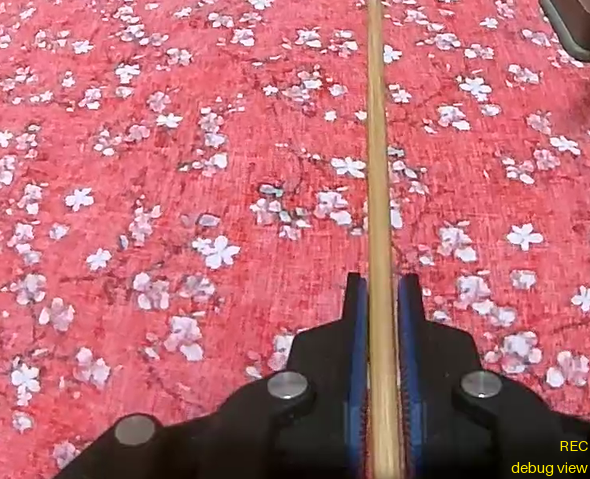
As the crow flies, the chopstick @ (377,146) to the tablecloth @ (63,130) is 12.3 centimeters.
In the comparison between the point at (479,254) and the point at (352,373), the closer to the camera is the point at (352,373).
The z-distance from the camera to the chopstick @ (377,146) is 14.3 centimeters.
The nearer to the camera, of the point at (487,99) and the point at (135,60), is the point at (487,99).
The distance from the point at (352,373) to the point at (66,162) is 13.5 centimeters.
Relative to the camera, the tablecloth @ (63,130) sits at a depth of 17.7 centimeters.
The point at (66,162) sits 16.8 centimeters from the camera.
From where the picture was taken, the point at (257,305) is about 13.3 centimeters away.
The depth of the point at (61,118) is 18.0 centimeters.
